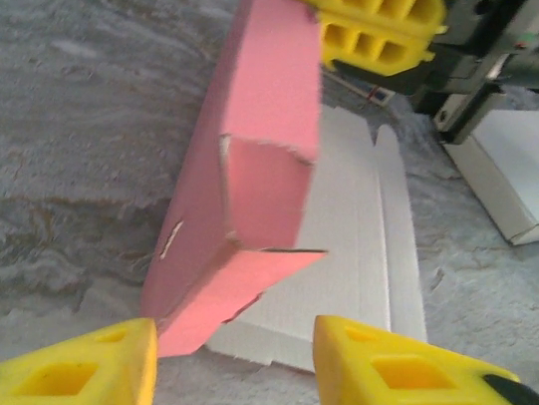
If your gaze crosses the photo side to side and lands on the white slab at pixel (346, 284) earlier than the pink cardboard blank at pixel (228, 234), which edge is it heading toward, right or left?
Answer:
left
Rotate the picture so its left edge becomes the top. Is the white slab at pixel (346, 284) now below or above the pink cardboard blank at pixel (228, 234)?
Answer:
below
